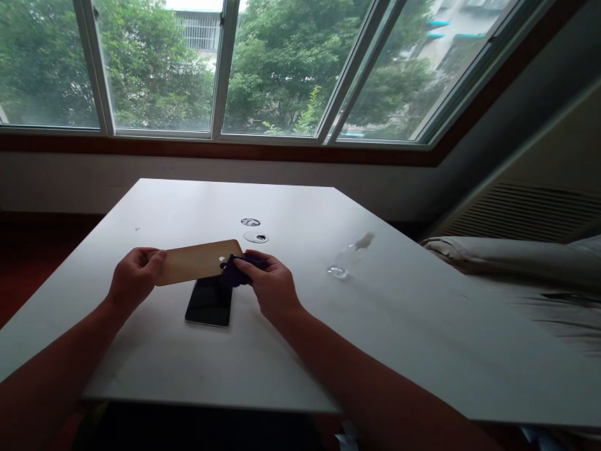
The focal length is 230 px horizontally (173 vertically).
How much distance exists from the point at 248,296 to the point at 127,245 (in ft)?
1.096

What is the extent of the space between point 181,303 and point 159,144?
1.851 meters

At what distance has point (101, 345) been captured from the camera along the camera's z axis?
211 millimetres

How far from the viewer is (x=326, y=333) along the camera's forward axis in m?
0.347

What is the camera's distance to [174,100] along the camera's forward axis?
553.9 cm

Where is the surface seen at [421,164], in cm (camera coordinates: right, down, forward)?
(90.1, -66.9, 261.3)

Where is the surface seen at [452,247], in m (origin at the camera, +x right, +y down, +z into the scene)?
(0.697, 0.159, 1.616)

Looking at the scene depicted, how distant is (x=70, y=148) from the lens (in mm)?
1294

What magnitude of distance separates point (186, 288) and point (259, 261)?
15.5 centimetres

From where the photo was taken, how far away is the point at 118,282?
262 mm

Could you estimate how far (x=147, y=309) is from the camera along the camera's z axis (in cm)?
32.3

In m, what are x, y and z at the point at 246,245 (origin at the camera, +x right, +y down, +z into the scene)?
(-0.130, 0.067, 0.591)

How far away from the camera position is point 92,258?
0.377 metres

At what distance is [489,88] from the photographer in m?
2.089

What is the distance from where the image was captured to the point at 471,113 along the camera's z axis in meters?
2.163

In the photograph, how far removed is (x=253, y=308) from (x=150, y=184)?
0.836 meters
